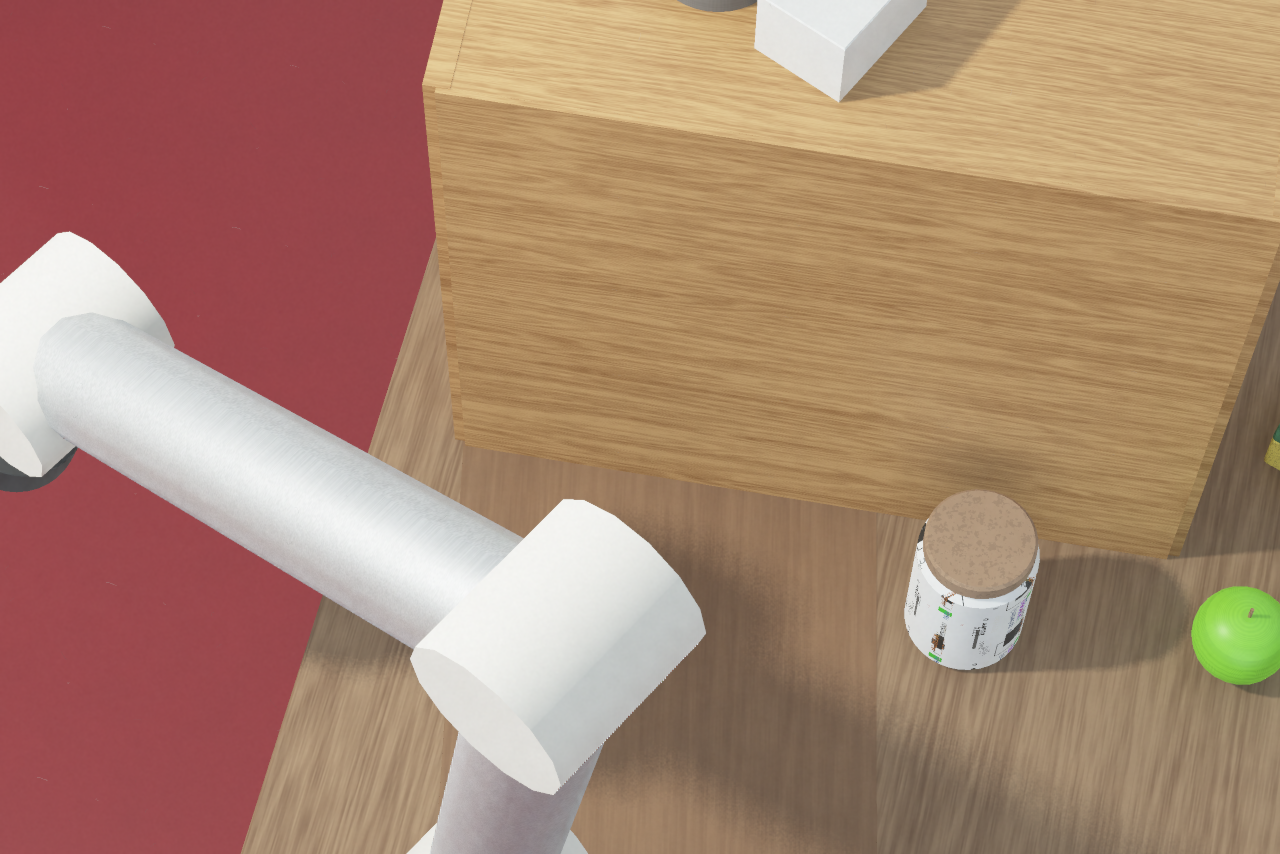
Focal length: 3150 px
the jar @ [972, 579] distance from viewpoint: 1.95 m
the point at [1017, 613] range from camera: 2.00 m
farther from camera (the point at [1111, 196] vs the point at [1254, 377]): the point at [1254, 377]
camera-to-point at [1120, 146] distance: 1.74 m
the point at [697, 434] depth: 2.06 m
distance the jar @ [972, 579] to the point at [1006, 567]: 0.02 m
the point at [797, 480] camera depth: 2.09 m
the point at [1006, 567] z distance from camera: 1.96 m
